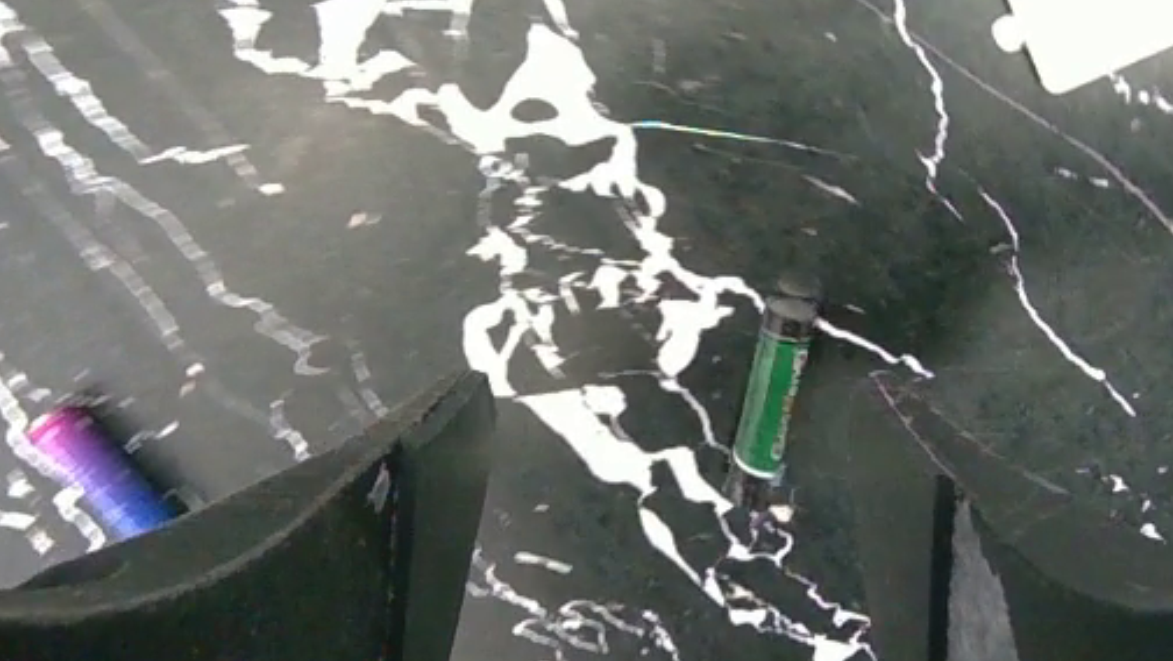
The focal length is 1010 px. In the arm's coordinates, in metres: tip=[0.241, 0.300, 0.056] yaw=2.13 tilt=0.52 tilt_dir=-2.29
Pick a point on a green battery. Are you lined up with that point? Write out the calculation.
Green battery: at (787, 308)
Spot straight below the gripper: (712, 282)
Offset right in the image ≈ 0.015 m
Offset up in the image ≈ -0.005 m
Image right, in the arm's axes = (cos(yaw), sin(yaw)) = (cos(2.13), sin(2.13)) = (-0.531, 0.848)
Image up, in the arm's axes = (-sin(yaw), cos(yaw)) = (-0.848, -0.531)
Move = offset right * image right + offset up * image up = 0.015 * (-0.531, 0.848) + (-0.005) * (-0.848, -0.531) = (-0.004, 0.015) m
Goal = tip + move = (0.241, 0.300) + (-0.004, 0.015) = (0.237, 0.315) m
Length of the move = sqrt((-0.004)^2 + 0.015^2) = 0.016 m
Lined up (within 0.02 m)? 0.016 < 0.02, so yes
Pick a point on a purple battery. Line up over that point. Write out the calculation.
Purple battery: at (131, 506)
Spot straight below the gripper: (712, 282)
Offset right in the image ≈ -0.128 m
Offset up in the image ≈ -0.057 m
Image right, in the arm's axes = (cos(yaw), sin(yaw)) = (cos(2.13), sin(2.13)) = (-0.531, 0.848)
Image up, in the arm's axes = (-sin(yaw), cos(yaw)) = (-0.848, -0.531)
Move = offset right * image right + offset up * image up = -0.128 * (-0.531, 0.848) + (-0.057) * (-0.848, -0.531) = (0.116, -0.078) m
Goal = tip + move = (0.241, 0.300) + (0.116, -0.078) = (0.357, 0.222) m
Length of the move = sqrt(0.116^2 + (-0.078)^2) = 0.140 m
Lined up before the move (within 0.02 m)? 0.140 >= 0.02, so no
